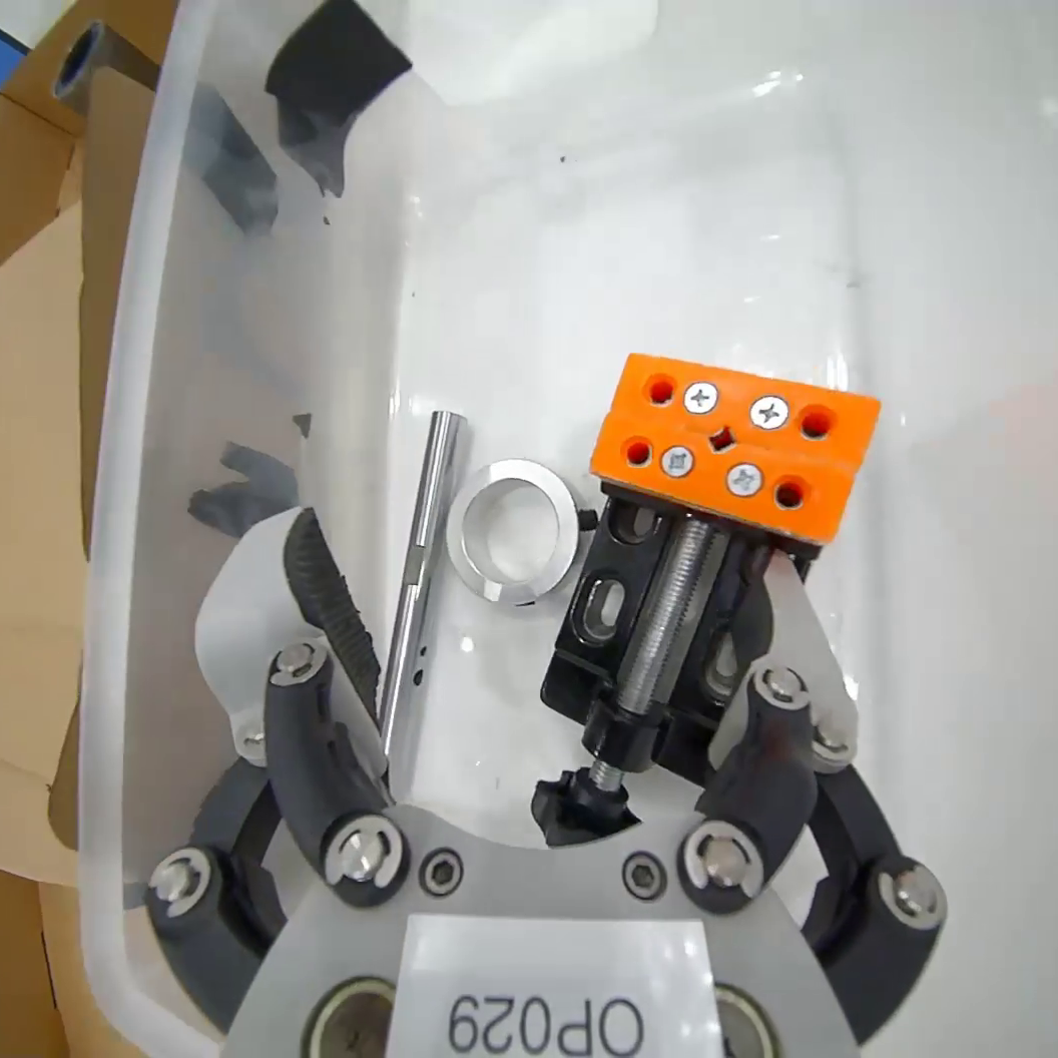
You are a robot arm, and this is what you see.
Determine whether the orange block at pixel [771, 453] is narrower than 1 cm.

No

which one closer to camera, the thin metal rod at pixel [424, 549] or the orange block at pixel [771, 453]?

The orange block

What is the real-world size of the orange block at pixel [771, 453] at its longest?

Approximately 5.7 cm

